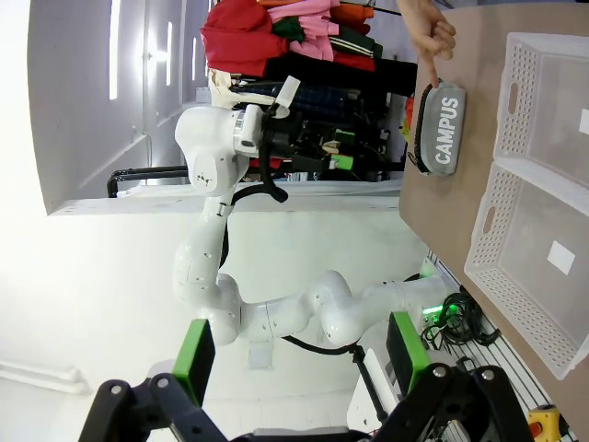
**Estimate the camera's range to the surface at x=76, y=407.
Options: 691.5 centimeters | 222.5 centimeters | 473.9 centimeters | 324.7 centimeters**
222.5 centimeters

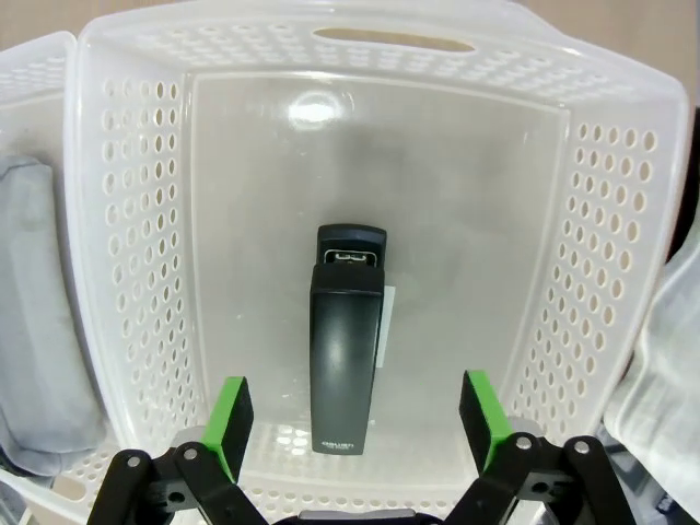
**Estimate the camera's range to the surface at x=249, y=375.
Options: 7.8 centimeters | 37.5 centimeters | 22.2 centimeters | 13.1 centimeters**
22.2 centimeters

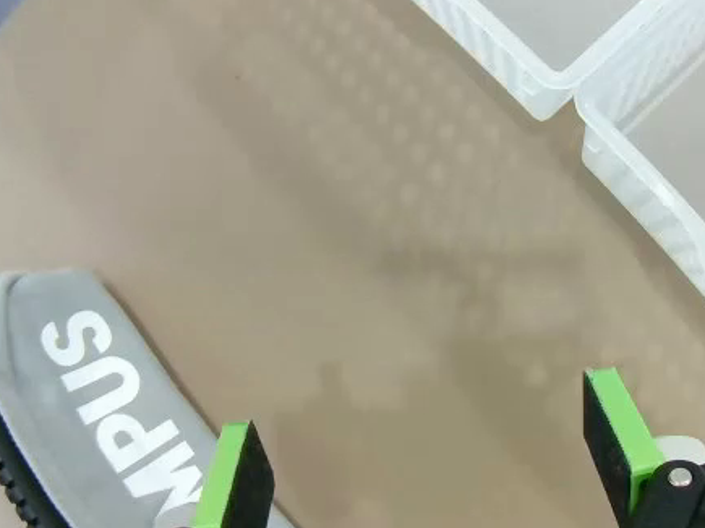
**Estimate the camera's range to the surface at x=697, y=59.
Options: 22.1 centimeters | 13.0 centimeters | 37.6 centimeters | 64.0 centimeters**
22.1 centimeters

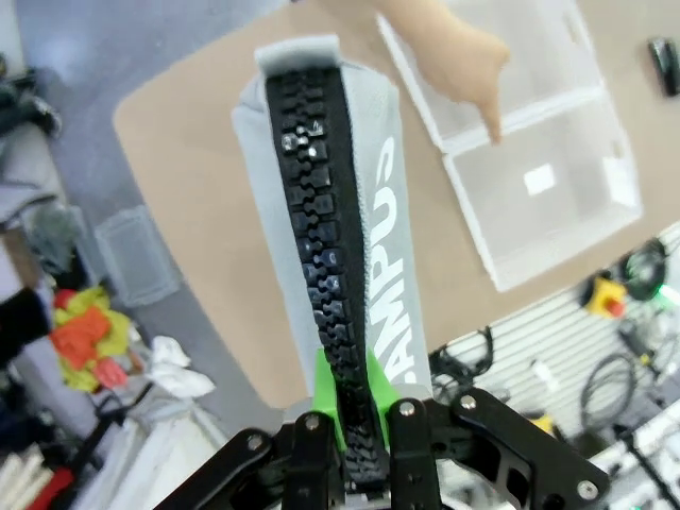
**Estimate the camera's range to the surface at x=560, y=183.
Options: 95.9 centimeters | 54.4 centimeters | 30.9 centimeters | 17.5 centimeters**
54.4 centimeters

